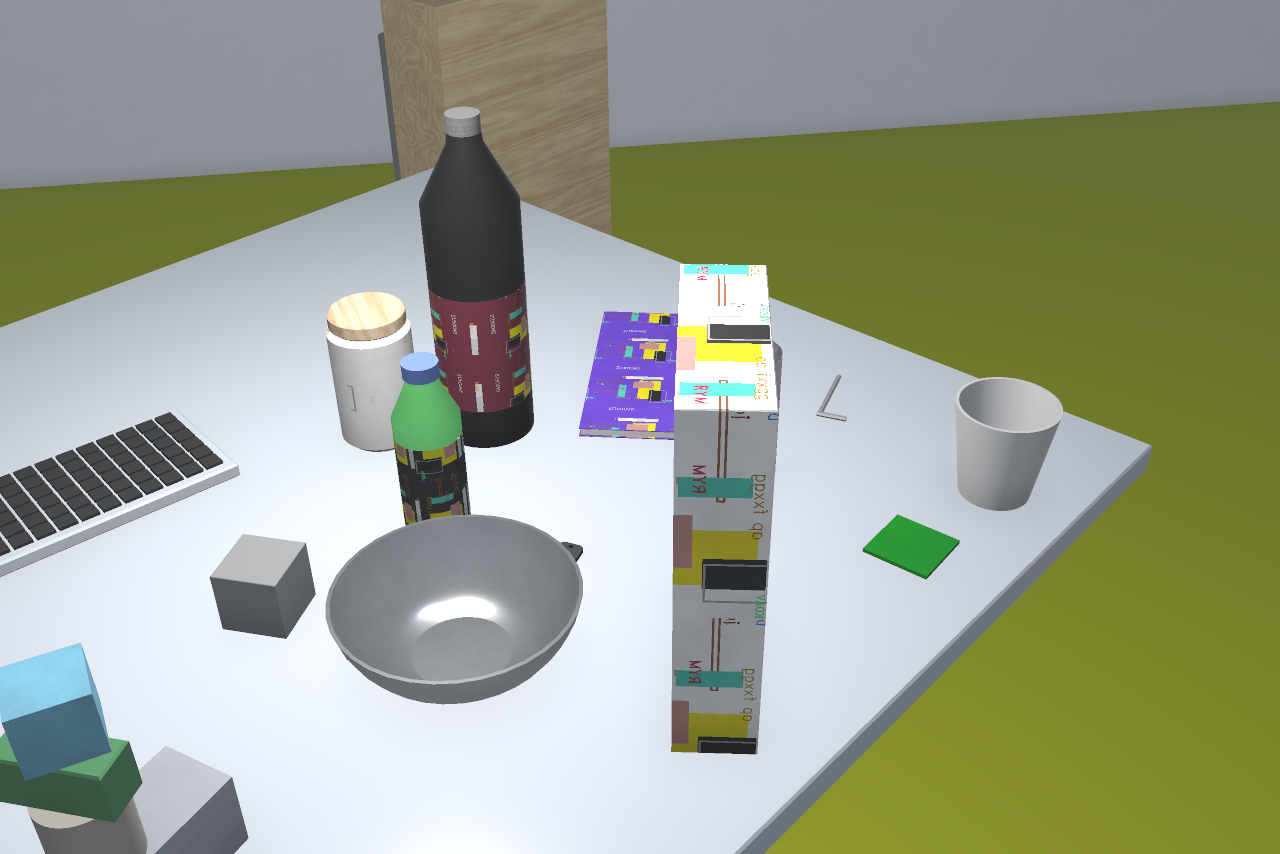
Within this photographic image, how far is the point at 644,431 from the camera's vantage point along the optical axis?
1.206m

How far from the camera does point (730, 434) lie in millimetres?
735

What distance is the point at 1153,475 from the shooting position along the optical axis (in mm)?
2386

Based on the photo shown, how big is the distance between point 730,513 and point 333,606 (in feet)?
1.089

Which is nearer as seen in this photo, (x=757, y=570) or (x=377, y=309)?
(x=757, y=570)

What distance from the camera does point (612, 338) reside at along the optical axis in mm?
1355

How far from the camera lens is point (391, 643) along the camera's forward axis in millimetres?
966

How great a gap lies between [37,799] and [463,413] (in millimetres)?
558

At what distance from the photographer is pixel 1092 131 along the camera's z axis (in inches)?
153.19

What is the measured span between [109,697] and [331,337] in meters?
0.366

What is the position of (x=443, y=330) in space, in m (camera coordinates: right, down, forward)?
(-0.177, -0.087, 1.143)

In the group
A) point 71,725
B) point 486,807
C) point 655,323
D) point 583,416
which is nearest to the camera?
point 71,725

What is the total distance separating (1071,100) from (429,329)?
3166 mm

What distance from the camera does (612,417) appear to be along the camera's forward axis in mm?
1225

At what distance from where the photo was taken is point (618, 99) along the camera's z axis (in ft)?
12.246

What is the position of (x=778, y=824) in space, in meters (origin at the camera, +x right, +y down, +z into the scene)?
(0.092, 0.265, 0.847)
